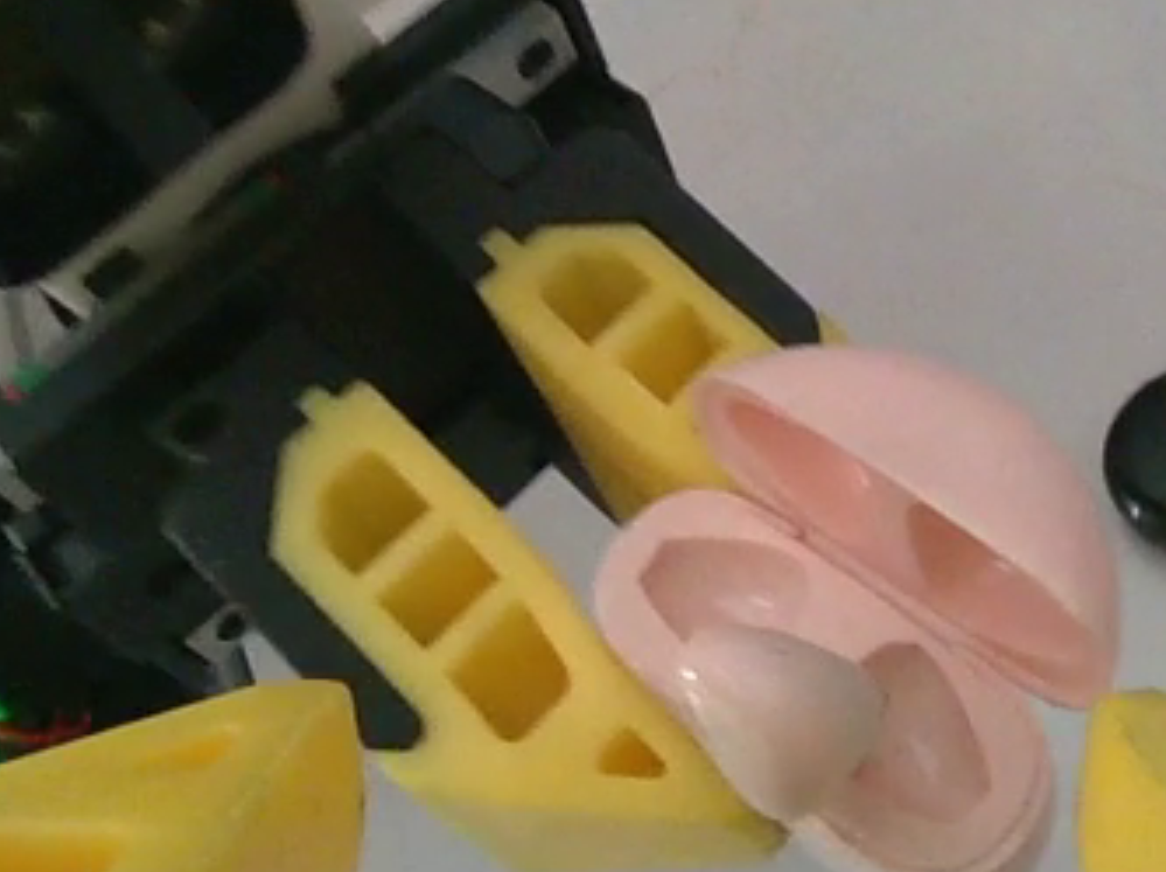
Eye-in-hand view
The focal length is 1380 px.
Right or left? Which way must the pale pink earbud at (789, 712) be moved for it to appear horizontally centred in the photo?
Left.

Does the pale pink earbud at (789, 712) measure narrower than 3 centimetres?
Yes.

